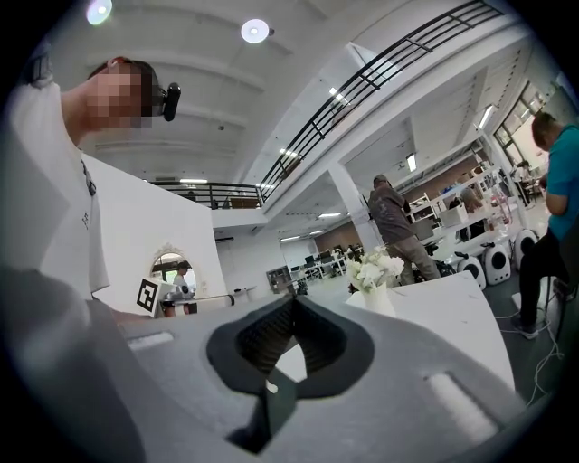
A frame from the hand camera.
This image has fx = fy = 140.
Operator: Kindly provide the distance between the flowers near column 376, row 268 and the surface at column 403, row 134. Tell me briefly.
Robot: 3.21m or so.
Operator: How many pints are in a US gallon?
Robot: Eight pints
Operator: Find the distance between the surface at column 321, row 102 and the camera. Tell me briefly.
Robot: 3.85m, roughly.
Operator: Give me the range from the camera to the surface at column 368, row 300. Answer in a sentence.
Robot: The camera is 0.32m from the surface at column 368, row 300.
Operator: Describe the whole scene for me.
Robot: This is a wide, fisheye view of a bright indoor workspace with high white ceilings and a railed upper level. Several people are standing around, and a white table with a vase of pale flowers sits in front of the dark gripper. Shelves, desks and other equipment fill the background.
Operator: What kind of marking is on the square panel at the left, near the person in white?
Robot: It has a bold black and white blocky square pattern, like a printed visual marker.
Operator: Which object, the surface at column 320, row 196 or the flowers near column 376, row 268, has more distance to the camera? Answer in a sentence.
Robot: The surface at column 320, row 196 is the more distant one.
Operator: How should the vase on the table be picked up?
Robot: Grip the vase gently around its body and keep it upright so the flowers don't get crushed or fall out.
